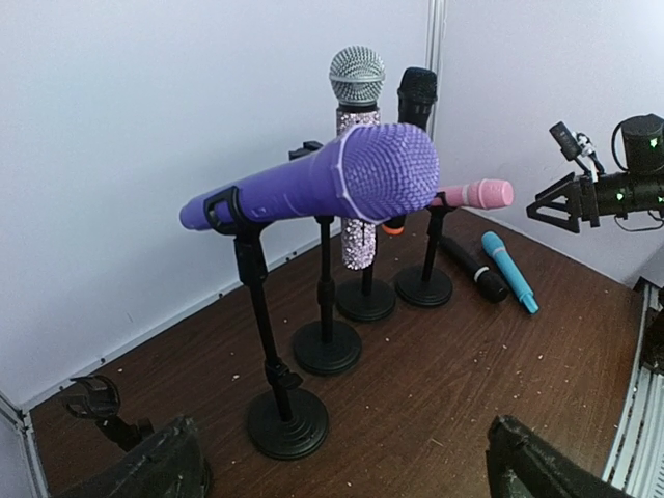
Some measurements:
What's the spatial distance between the point at (136, 256) and the point at (298, 459) in millimetres? Reply in plain English.
=> roughly 407 millimeters
Looking at this photo, what's the depth of the point at (393, 214) in millimetres? Reply in plain English.
=> That's 157 millimeters.
Tell me the distance from the viewpoint to the point at (298, 459). Give it in millimetres. Reply in plain English.
=> 399 millimeters from the camera.
Give the depth of the point at (473, 244) relative to the camera. Give it in millimetres. Reply in plain English.
=> Close to 791 millimeters.
Of the two, the point at (328, 109) and the point at (130, 182), which one is farther back? Reply in plain English.
=> The point at (328, 109) is the more distant one.
How far are the point at (473, 244) and the point at (328, 109) from each other in millimetres? Reply in plain English.
=> Somewhere around 452 millimeters.
please estimate depth for the point at (136, 256)
Give it in millimetres. Reply in plain English.
=> It's roughly 518 millimeters from the lens.
What distance separates the point at (128, 346) from the camera in millimetres? Reply in plain English.
=> Approximately 546 millimeters.
